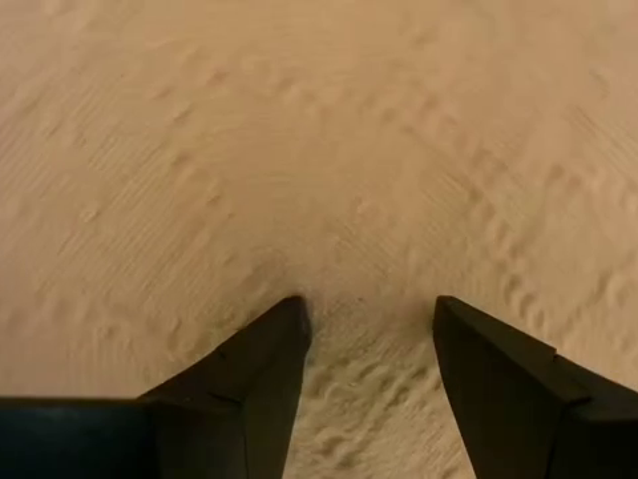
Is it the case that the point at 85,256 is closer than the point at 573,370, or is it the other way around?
the point at 573,370

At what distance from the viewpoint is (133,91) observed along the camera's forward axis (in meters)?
0.092

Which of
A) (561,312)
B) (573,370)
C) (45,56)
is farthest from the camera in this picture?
(561,312)

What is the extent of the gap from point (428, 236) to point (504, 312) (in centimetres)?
2.8

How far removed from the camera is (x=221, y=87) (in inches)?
3.73

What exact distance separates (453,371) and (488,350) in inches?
0.65

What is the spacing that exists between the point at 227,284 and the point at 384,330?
0.039 metres

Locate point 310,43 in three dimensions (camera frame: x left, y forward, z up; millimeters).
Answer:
(2, 97, 44)

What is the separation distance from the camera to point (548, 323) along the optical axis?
0.111 m

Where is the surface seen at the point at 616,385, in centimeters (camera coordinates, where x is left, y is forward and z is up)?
(-4.4, 6.3, -2.1)

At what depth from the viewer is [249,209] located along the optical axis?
98 mm

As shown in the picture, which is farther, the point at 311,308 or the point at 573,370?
the point at 311,308

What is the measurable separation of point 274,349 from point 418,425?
0.054 m

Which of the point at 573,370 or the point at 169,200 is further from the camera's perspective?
the point at 169,200

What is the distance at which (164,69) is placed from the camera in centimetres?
9.3

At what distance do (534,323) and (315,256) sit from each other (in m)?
0.060

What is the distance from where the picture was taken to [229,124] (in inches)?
3.77

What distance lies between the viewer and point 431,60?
102 millimetres

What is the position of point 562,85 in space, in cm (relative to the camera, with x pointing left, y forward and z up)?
(-6.1, 10.8, 3.9)

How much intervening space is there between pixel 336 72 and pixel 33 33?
6.4 cm

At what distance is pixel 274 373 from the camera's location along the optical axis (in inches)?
2.87

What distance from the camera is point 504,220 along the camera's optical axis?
0.353 ft

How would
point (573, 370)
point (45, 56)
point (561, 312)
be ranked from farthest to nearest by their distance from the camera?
1. point (561, 312)
2. point (45, 56)
3. point (573, 370)
